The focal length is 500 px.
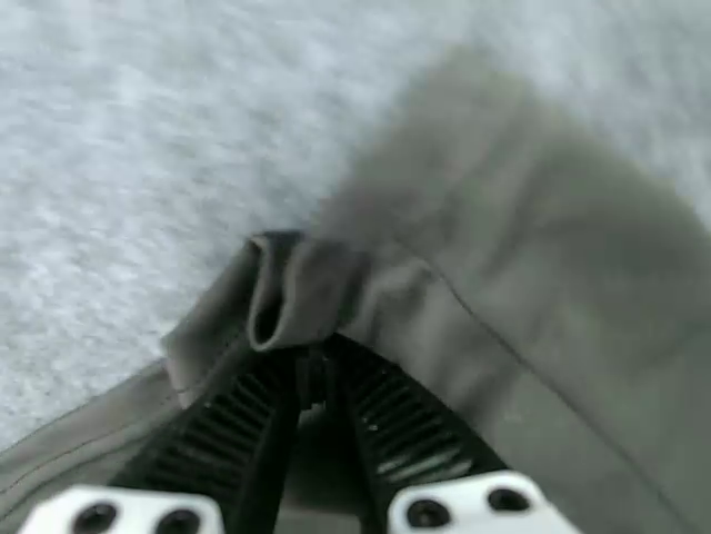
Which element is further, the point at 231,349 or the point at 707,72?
the point at 231,349

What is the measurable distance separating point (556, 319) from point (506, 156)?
0.147ft

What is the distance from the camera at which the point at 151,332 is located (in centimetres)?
14.0

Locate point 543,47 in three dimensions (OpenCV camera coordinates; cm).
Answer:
(4.0, -4.2, 10.0)

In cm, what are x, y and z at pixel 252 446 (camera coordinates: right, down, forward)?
(-1.6, 3.3, 8.9)

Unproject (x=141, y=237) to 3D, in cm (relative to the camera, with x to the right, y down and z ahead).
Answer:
(-5.0, -0.6, 12.6)

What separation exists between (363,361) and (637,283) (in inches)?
2.69

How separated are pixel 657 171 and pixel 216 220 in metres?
0.099

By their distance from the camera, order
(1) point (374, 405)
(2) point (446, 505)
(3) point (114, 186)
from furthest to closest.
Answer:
1. (3) point (114, 186)
2. (1) point (374, 405)
3. (2) point (446, 505)

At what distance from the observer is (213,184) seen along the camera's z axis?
4.65 inches

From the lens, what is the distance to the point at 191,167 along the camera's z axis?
0.116m

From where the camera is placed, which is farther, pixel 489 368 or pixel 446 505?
pixel 489 368

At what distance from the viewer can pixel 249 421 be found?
0.315 ft

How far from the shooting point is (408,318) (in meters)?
0.128

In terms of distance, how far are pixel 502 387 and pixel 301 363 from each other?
5.6 centimetres

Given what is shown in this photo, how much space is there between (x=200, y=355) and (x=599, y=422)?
108 millimetres

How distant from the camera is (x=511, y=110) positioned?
0.104m

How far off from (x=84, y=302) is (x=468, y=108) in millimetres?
109

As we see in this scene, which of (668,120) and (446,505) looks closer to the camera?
(446,505)

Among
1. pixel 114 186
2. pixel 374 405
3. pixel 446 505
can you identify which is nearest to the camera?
pixel 446 505

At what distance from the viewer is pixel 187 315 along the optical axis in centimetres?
13.1

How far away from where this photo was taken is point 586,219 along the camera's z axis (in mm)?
115

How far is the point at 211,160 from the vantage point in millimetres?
115
